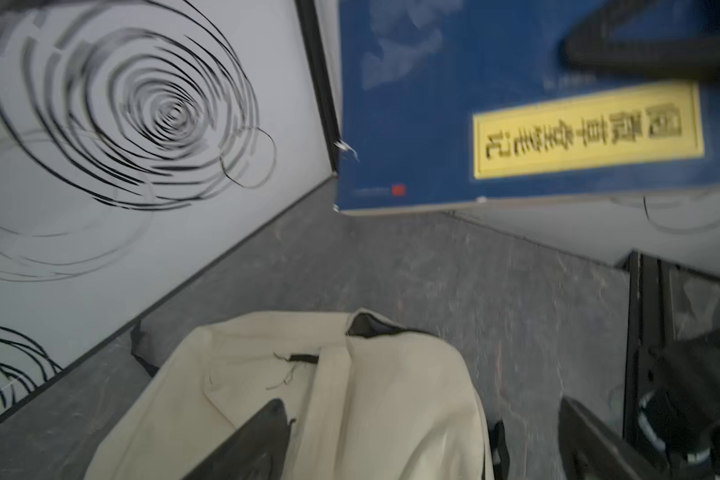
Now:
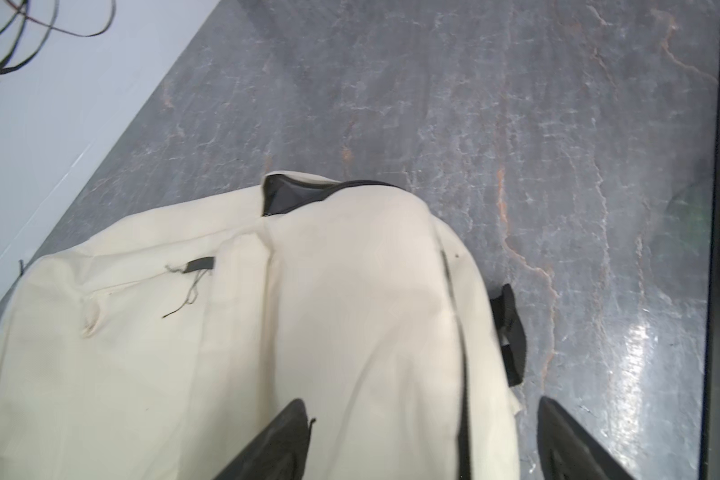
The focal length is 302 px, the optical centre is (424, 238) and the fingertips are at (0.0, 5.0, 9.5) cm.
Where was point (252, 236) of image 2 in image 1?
[344, 347]
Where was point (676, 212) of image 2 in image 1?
[604, 397]
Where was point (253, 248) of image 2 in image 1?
[344, 356]
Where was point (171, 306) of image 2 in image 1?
[273, 382]
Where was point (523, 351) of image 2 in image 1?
[507, 471]
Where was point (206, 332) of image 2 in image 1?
[310, 404]
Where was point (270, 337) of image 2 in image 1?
[345, 417]
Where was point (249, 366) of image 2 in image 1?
[333, 434]
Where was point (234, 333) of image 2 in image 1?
[327, 409]
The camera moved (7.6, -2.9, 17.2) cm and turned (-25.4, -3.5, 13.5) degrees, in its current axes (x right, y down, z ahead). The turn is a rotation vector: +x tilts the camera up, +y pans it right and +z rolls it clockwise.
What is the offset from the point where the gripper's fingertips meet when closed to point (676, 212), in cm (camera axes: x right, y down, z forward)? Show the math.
In image 1: (604, 397)
Lens distortion: small
With the camera's turn undone = (604, 397) rotated by (25.4, 3.5, -13.5) degrees = (628, 210)
Shift in x = 628 − 676 = -48 px
Pixels from centre = 628 − 424 = 204 px
Depth = (focal length × move right − pixels from centre × move ahead) / shift = (302 × 7.6 − 204 × 17.2) / (-48) = (2295.2 − 3508.8) / (-48) = -1213.6 / (-48) = 25.3 cm
Right of the camera ≈ 21.2 cm
Down from the camera ≈ -2.0 cm
Offset = (right, down, depth) − fingertips = (21.2, -2.0, 25.3) − (0.0, 5.0, 9.5) = (21.2, -7.0, 15.8) cm
Between the fingers? no
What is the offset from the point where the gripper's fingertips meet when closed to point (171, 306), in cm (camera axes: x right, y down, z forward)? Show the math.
In image 1: (273, 382)
Lens distortion: small
With the camera's turn undone = (273, 382) rotated by (25.4, 3.5, -13.5) degrees = (329, 262)
Shift in x = 329 − 171 = 158 px
Pixels from centre = 329 − 424 = -95 px
Depth = (focal length × move right − pixels from centre × move ahead) / shift = (302 × 7.6 − (-95) × 17.2) / 158 = (2295.2 − (-1634)) / 158 = 3929.2 / 158 = 24.9 cm
Right of the camera ≈ -20.9 cm
Down from the camera ≈ 5.3 cm
Offset = (right, down, depth) − fingertips = (-20.9, 5.3, 24.9) − (0.0, 5.0, 9.5) = (-20.9, 0.3, 15.4) cm
Between the fingers? no
